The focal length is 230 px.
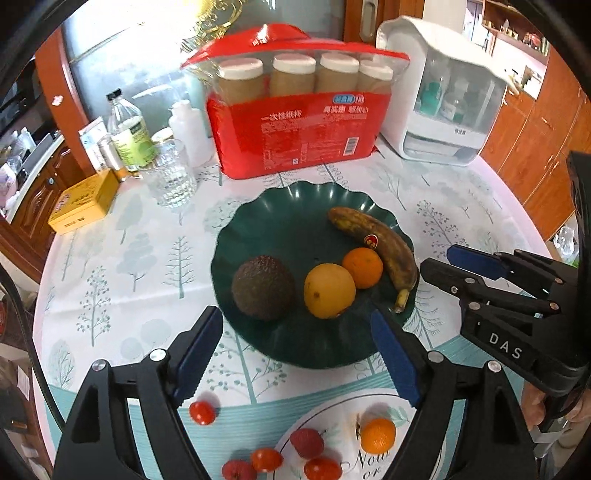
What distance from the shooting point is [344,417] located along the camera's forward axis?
0.181 m

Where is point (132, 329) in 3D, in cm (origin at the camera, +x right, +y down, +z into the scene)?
(-20.4, 10.0, 22.2)

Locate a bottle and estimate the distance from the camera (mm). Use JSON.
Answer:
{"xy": [131, 137], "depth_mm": 297}

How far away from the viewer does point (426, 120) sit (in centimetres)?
30.1

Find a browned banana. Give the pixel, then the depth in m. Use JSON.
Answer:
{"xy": [377, 244], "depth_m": 0.249}

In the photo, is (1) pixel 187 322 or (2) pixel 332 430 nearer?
(2) pixel 332 430

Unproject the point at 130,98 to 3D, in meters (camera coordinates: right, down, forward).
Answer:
(-0.321, -0.296, 0.280)

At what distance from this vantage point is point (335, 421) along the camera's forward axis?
0.179 metres

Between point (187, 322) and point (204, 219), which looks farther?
point (204, 219)

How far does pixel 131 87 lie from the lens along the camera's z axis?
29.4 centimetres

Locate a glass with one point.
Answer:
(172, 177)

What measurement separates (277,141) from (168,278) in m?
0.241

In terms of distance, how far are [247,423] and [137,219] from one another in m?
0.343

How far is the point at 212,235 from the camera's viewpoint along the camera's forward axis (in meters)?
0.297

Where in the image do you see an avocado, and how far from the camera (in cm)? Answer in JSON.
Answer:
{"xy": [263, 287], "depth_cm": 19.6}

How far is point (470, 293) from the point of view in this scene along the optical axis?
0.100 meters

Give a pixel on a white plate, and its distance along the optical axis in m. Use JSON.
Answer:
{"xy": [332, 417], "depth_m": 0.181}

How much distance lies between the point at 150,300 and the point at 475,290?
0.325 meters

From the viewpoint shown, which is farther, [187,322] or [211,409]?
[187,322]

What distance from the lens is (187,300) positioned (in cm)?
24.7

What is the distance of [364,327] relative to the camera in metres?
0.223

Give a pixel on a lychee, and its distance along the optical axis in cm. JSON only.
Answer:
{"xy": [307, 442], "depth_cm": 14.7}

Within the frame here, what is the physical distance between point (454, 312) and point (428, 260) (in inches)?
6.37
